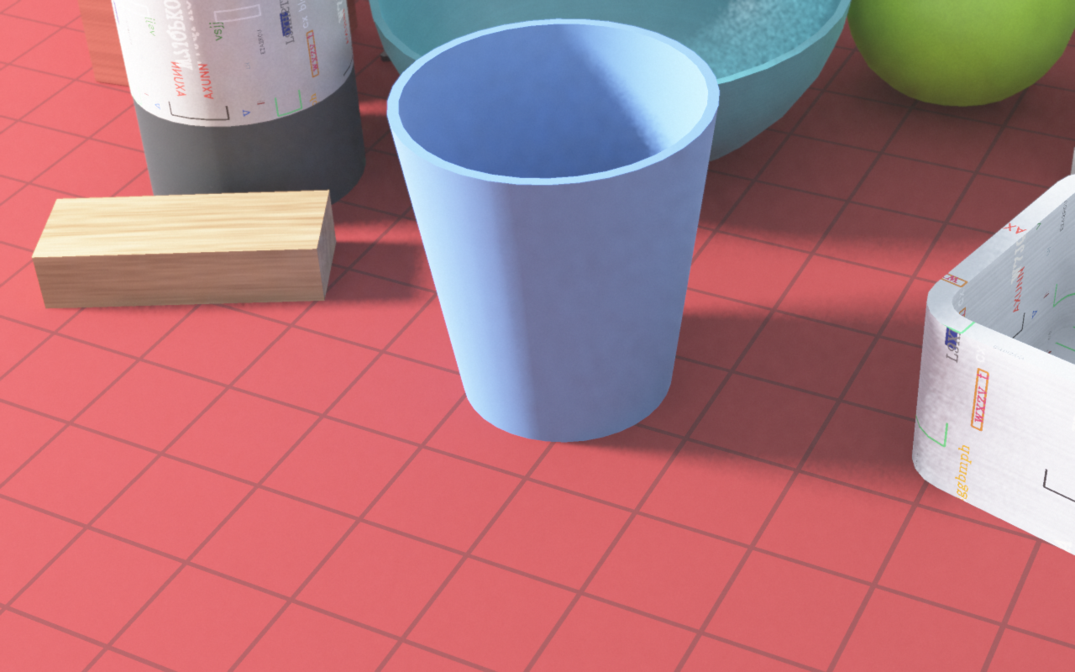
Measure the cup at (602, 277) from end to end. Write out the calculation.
True span ≈ 11.8 cm
Endpoints: (530, 21), (642, 418)
Apparent span = √((642 − 530)² + (418 − 21)²) = 412 px
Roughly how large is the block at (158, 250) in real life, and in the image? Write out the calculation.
True span ≈ 9.5 cm
Endpoints: (33, 254), (335, 245)
Apparent span = √((335 − 33)² + (254 − 245)²) = 302 px
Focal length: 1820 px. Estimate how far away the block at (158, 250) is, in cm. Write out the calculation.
Distance from the camera = focal length × true span ÷ apparent span = 1820 × 9.5 ÷ 302 = 57.3 cm
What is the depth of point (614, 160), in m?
0.532
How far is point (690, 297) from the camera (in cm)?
56.9
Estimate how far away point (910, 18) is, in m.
0.613
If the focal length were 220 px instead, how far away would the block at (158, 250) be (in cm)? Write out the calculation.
Distance from the camera = focal length × true span ÷ apparent span = 220 × 9.5 ÷ 302 = 6.9 cm
